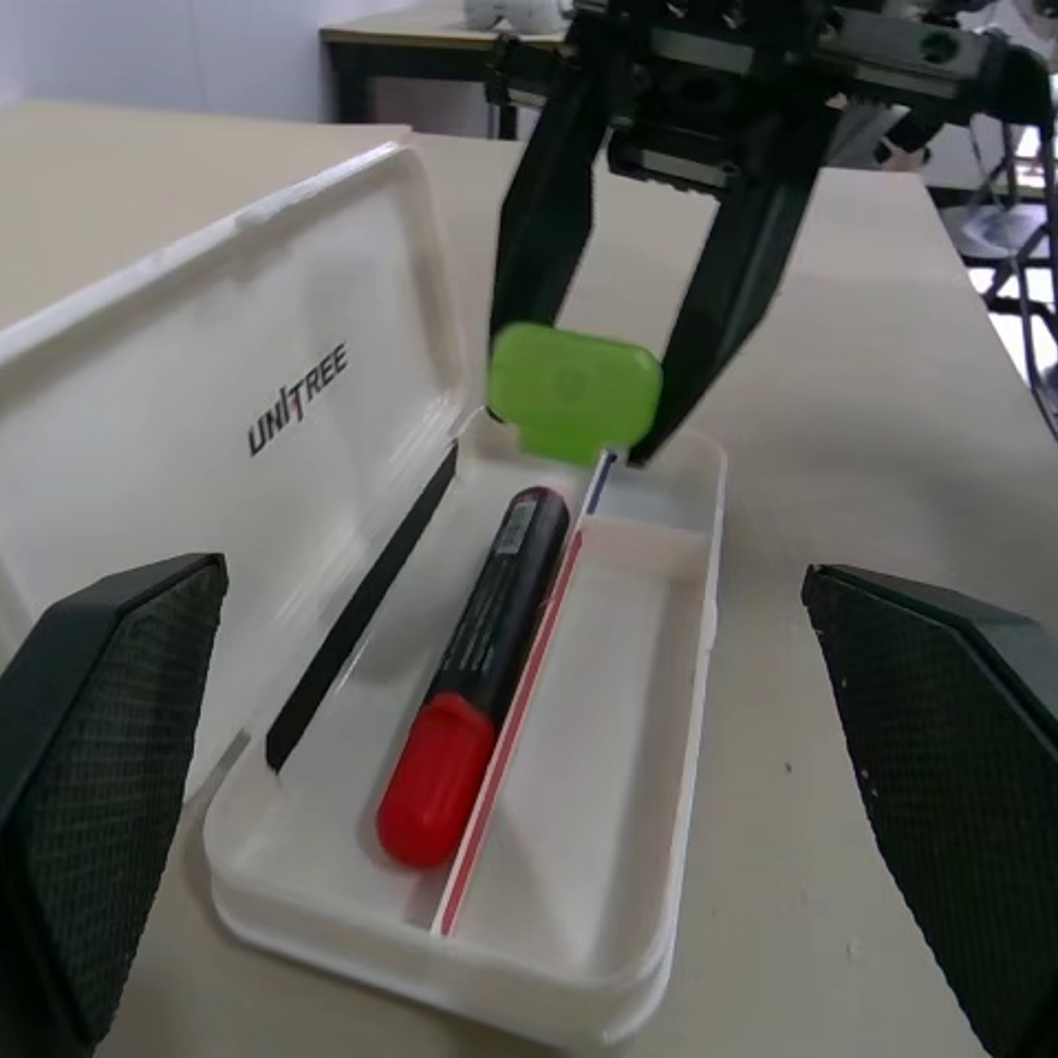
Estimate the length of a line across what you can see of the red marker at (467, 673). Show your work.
Physical size ≈ 1.8 cm
Edges: (440, 663), (514, 691)
Apparent size = √((514 - 440)² + (691 - 663)²) = 79 px
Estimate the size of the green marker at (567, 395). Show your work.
Physical size ≈ 3.2 cm
Edges: (489, 380), (653, 413)
Apparent size = √((653 - 489)² + (413 - 380)²) = 167 px
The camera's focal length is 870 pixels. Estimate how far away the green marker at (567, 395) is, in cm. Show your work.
Depth = focal length · physical size / apparent size = 870 · 3.2 / 167 = 16.7 cm
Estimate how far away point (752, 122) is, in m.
0.176
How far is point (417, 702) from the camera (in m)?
0.204
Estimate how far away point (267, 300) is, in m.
0.199
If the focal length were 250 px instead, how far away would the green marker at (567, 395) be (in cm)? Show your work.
Depth = focal length · physical size / apparent size = 250 · 3.2 / 167 = 4.8 cm
